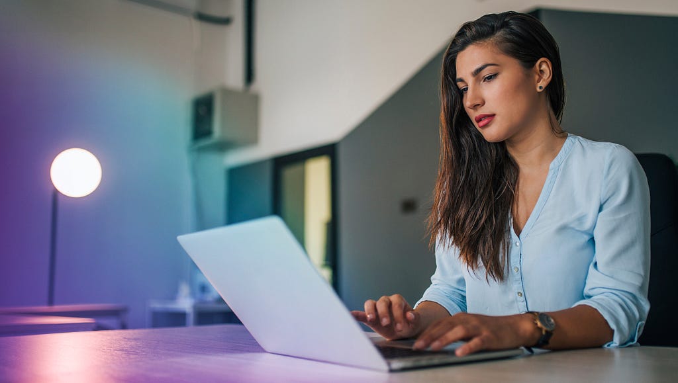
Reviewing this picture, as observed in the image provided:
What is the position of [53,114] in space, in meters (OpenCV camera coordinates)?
(-2.28, -0.61, 4.70)

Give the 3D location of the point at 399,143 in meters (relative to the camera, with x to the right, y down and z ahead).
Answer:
(0.40, -0.32, 3.90)

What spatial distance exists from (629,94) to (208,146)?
3615mm

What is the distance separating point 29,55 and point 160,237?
5.88 feet

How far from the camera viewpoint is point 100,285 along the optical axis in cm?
477

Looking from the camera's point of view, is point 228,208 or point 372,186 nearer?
point 372,186

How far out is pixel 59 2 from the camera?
15.8 ft

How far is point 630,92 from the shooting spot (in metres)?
2.81

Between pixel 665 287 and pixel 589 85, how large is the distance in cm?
173

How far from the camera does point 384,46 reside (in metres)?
4.15

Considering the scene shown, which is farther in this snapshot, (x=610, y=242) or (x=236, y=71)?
(x=236, y=71)

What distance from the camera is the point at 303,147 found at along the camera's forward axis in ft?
15.6

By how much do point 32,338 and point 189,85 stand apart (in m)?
4.53

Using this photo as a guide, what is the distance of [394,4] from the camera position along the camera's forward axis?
411cm

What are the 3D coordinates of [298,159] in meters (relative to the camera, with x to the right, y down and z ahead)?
(-0.33, -0.26, 4.75)

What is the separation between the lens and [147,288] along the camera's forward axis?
503 centimetres

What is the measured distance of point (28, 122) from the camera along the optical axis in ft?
14.9

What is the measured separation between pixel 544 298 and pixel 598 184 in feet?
0.89

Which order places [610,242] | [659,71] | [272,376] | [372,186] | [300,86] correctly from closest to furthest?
[272,376]
[610,242]
[659,71]
[372,186]
[300,86]

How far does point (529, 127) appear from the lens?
1421 millimetres

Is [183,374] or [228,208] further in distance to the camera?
[228,208]

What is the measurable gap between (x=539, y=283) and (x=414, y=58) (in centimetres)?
282

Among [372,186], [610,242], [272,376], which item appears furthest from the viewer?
[372,186]
